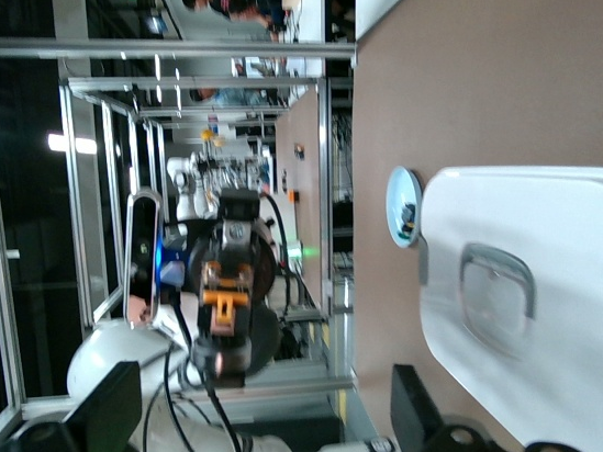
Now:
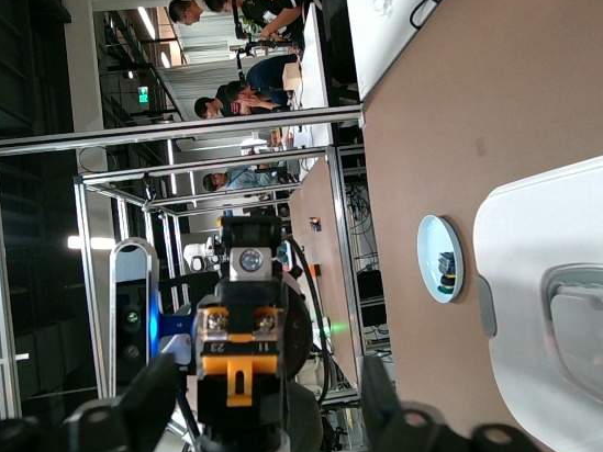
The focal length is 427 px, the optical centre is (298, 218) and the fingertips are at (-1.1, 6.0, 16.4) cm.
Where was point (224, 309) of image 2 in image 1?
[218, 264]
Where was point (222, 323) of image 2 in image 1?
[216, 273]
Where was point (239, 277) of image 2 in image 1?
[229, 243]
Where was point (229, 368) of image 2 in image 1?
[218, 300]
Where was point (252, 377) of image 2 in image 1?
[232, 306]
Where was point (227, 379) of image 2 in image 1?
[217, 306]
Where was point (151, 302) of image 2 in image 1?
[157, 238]
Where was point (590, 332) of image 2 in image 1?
[484, 294]
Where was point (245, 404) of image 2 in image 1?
[227, 321]
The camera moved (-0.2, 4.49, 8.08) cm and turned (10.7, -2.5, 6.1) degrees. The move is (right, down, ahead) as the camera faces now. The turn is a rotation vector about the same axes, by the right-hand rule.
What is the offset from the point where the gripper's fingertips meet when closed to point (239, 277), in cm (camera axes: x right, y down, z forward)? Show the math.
Same point in image 1: (229, 243)
Lens distortion: small
Corrected for the turn = (229, 243) rotated by (-10.7, 2.5, -6.1) degrees = (254, 331)
Disparity in y = 331 - 277 = 54 px
Pixels from centre = 331 - 218 = 113 px
Depth = (focal length × move down - pixels from centre × move ahead) / disparity = (427 × 4.49 - 113 × 8.08) / 54 = (1917.23 - 913.04) / 54 = 1004.19 / 54 = 18.6 cm
Right of the camera = (x - centre x) × depth / focal length = (239 - 298) × 18.6 / 427 = -2.6 cm
Down from the camera = (y - centre y) × depth / focal length = (277 - 218) × 18.6 / 427 = 2.6 cm
From the fingertips = (right, down, depth) - fingertips = (-2.6, 2.6, 18.6) - (-1.1, 6.0, 16.4) = (-1.5, -3.4, 2.2) cm
If I closed now, would that point be between the fingertips? no
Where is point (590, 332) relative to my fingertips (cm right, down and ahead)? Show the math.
Same point in image 1: (484, 294)
Lens distortion: small
Corrected for the turn = (484, 294) rotated by (-10.7, 2.5, -6.1) degrees = (528, 359)
Disparity in x = 528 - 590 = -62 px
Pixels from centre = 528 - 298 = 230 px
Depth = (focal length × move right - pixels from centre × move ahead) / disparity = (427 × (-0.2) - 230 × 8.08) / (-62) = (-85.4 - 1858.4) / (-62) = -1943.8 / (-62) = 31.4 cm
Right of the camera ≈ 21.8 cm
Down from the camera ≈ 8.5 cm
From the fingertips = (right, down, depth) - fingertips = (21.8, 8.5, 31.4) - (-1.1, 6.0, 16.4) = (22.9, 2.5, 15.0) cm
If I closed now, would that point be between the fingertips? no
